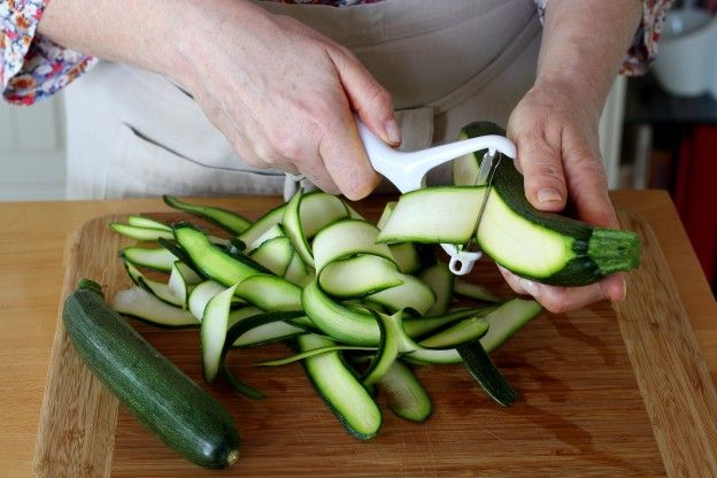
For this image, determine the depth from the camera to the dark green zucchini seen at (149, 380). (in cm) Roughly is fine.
Approximately 122 cm
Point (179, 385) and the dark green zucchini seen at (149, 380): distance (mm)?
Approximately 22 mm
